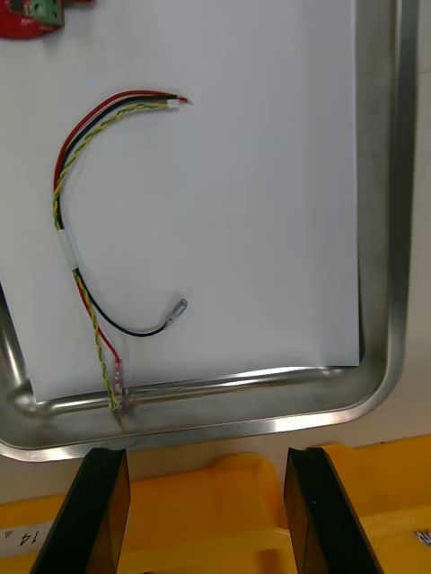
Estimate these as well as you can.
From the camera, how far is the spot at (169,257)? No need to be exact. Maybe 21 cm.
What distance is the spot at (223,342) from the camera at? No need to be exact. I'd estimate 23 cm.
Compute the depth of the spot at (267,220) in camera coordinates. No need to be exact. Maybe 20 cm.
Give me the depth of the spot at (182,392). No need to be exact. That's 23 cm.
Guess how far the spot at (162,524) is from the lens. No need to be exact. It's about 21 cm away.
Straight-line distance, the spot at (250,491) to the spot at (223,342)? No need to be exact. Best guess: 10 cm.
